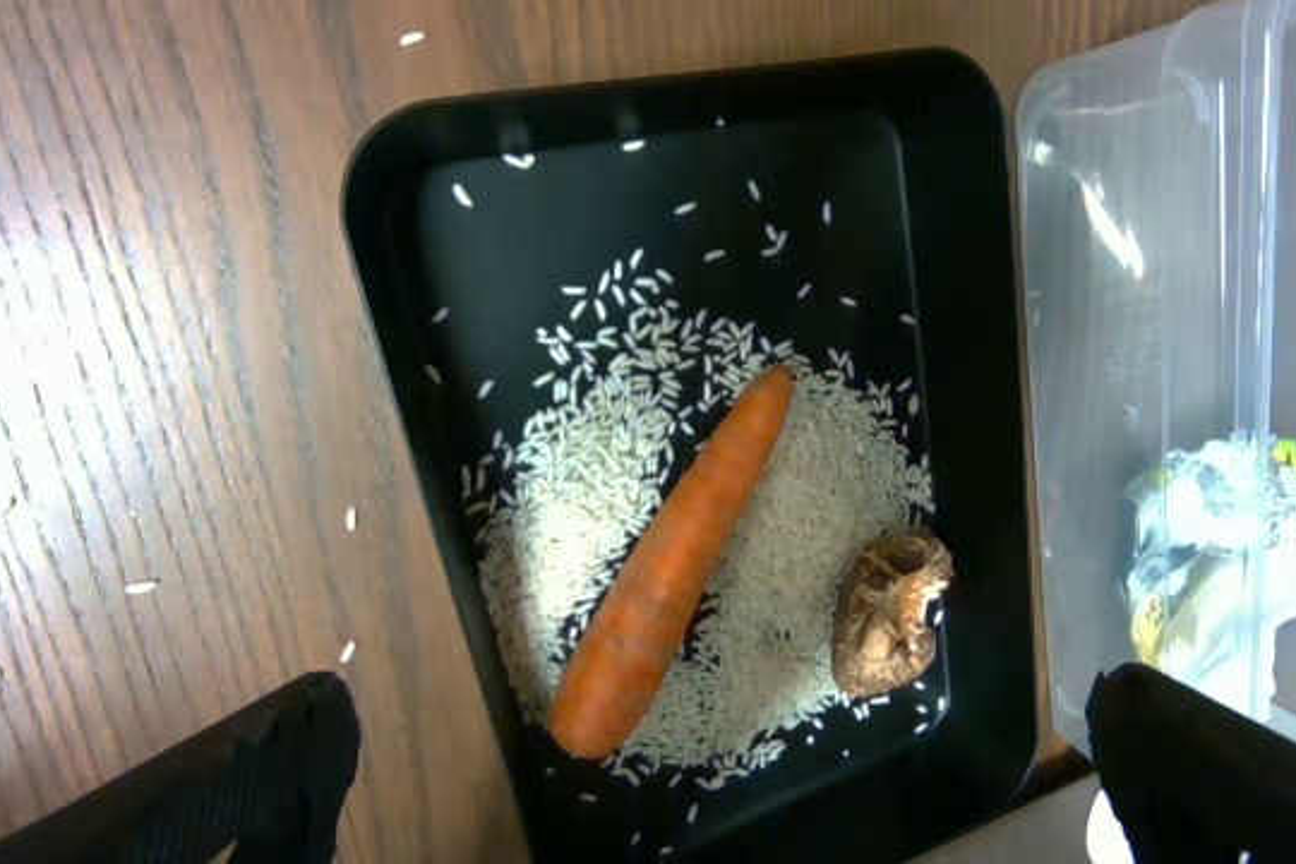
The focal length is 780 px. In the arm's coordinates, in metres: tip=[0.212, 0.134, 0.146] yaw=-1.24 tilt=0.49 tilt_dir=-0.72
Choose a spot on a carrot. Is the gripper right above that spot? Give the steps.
Carrot: at (627, 651)
Going straight down, the gripper lands at: (504, 446)
Error right in the picture ≈ 0.028 m
Error up in the picture ≈ -0.059 m
Picture right, in the arm's axes = (cos(yaw), sin(yaw)) = (cos(-1.24), sin(-1.24)) = (0.325, -0.946)
Picture up, in the arm's axes = (-sin(yaw), cos(yaw)) = (0.946, 0.325)
Move = error right × picture right + error up × picture up = 0.028 × (0.325, -0.946) + (-0.059) × (0.946, 0.325) = (-0.047, -0.046) m
Goal = tip + move = (0.212, 0.134) + (-0.047, -0.046) = (0.165, 0.088) m
Distance to move = √((-0.047)² + (-0.046)²) = 0.066 m
Lined up (within 0.02 m)? 0.066 ≥ 0.02, so no
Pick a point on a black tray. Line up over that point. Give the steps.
Black tray: at (867, 133)
Going straight down, the gripper lands at: (504, 446)
Error right in the picture ≈ 0.123 m
Error up in the picture ≈ 0.095 m
Picture right, in the arm's axes = (cos(yaw), sin(yaw)) = (cos(-1.24), sin(-1.24)) = (0.325, -0.946)
Picture up, in the arm's axes = (-sin(yaw), cos(yaw)) = (0.946, 0.325)
Move = error right × picture right + error up × picture up = 0.123 × (0.325, -0.946) + 0.095 × (0.946, 0.325) = (0.130, -0.085) m
Goal = tip + move = (0.212, 0.134) + (0.130, -0.085) = (0.342, 0.049) m
Distance to move = √(0.130² + (-0.085)²) = 0.155 m
Lined up before moving (within 0.02 m)? 0.155 ≥ 0.02, so no
